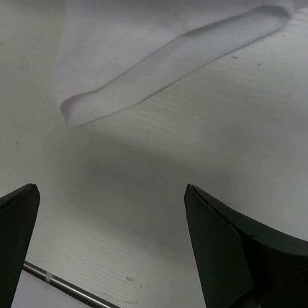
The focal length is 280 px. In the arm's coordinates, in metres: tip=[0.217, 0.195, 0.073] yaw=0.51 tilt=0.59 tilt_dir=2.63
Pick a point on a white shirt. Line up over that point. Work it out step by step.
White shirt: at (180, 47)
Spot straight below the gripper: (141, 153)
Offset right in the image ~ 0.022 m
Offset up in the image ~ 0.070 m
Image right, in the arm's axes = (cos(yaw), sin(yaw)) = (cos(0.51), sin(0.51)) = (0.873, 0.488)
Image up, in the arm's axes = (-sin(yaw), cos(yaw)) = (-0.488, 0.873)
Move = offset right * image right + offset up * image up = 0.022 * (0.873, 0.488) + 0.070 * (-0.488, 0.873) = (-0.015, 0.072) m
New position = tip + move = (0.217, 0.195) + (-0.015, 0.072) = (0.202, 0.267) m
Length of the move = sqrt((-0.015)**2 + 0.072**2) = 0.074 m
Already lined up (within 0.02 m)? 0.074 >= 0.02, so no
